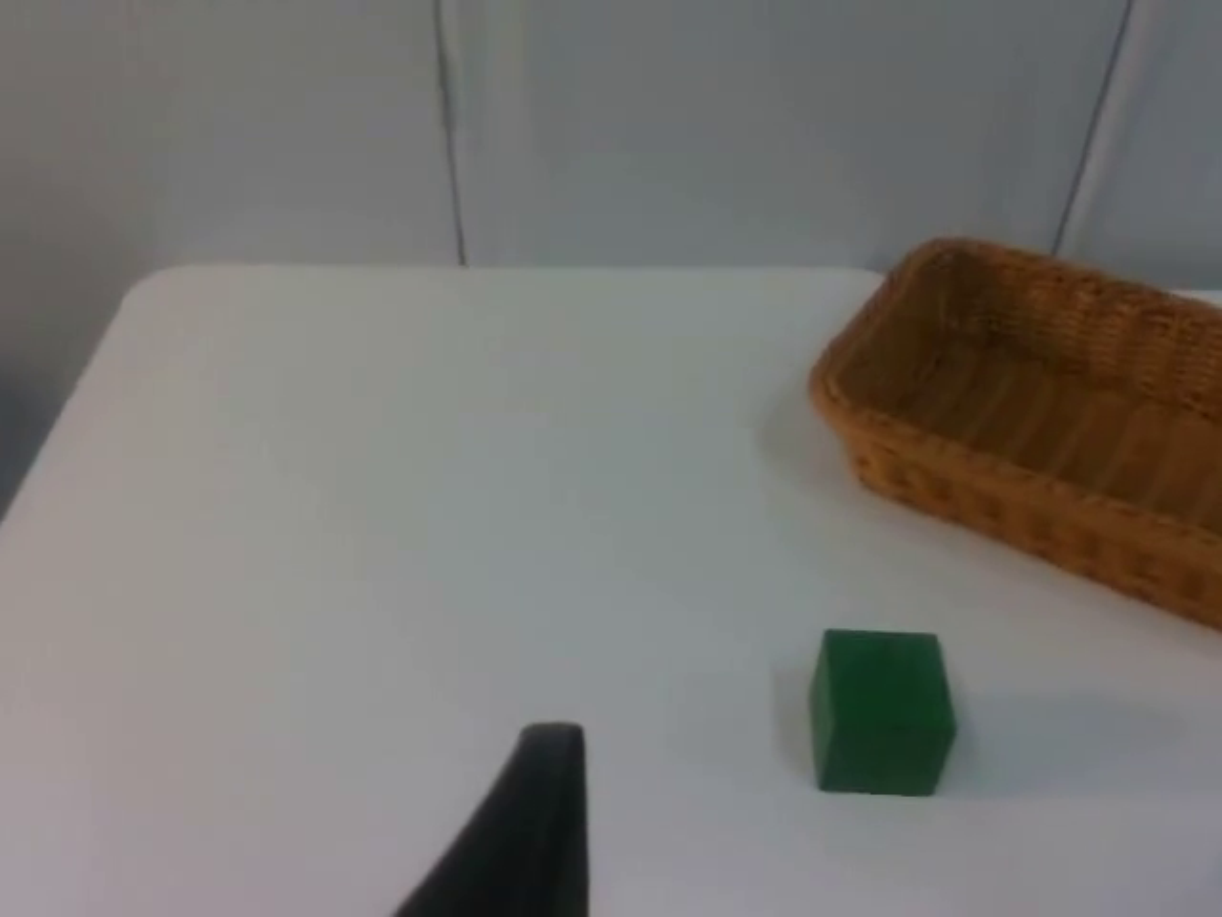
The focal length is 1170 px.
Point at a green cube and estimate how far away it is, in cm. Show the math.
Location: (881, 692)
Endpoints: (879, 794), (886, 634)
Size in the image = √((886 - 879)² + (794 - 634)²) = 160 px
Real size ≈ 6.6 cm
Depth = focal length · real size / size in the image = 1170 · 6.6 / 160 = 48.3 cm
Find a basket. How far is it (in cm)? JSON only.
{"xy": [1024, 396], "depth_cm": 67.4}
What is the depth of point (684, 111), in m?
0.713
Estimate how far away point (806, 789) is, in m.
0.497
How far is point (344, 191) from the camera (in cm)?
74.8
